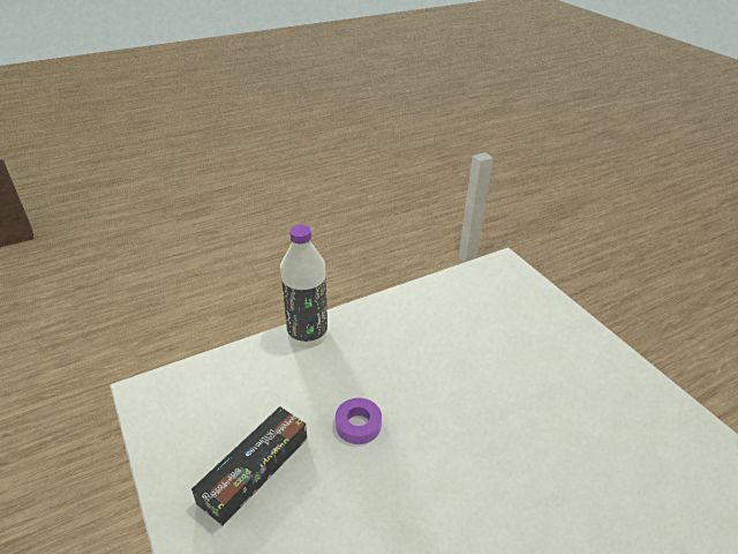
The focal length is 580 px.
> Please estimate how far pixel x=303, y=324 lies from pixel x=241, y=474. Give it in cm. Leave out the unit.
25.8
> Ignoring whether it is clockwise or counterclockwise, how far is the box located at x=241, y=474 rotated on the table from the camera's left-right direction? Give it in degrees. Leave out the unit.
54
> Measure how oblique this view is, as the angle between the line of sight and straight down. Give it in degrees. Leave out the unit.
51
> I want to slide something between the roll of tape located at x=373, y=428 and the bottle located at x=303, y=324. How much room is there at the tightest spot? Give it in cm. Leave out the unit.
13.5
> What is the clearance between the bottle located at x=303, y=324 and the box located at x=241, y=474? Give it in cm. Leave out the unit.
14.6
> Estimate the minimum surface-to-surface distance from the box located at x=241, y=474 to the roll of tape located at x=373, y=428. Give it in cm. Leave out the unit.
4.2
